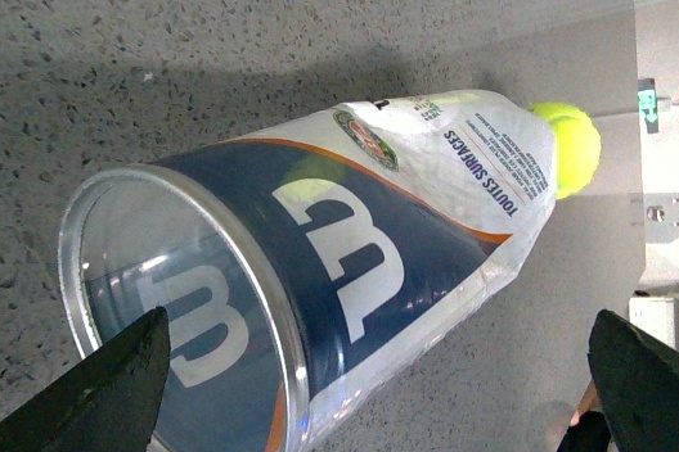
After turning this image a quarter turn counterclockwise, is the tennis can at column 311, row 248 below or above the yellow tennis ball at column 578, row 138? below
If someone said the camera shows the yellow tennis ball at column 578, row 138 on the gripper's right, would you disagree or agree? agree
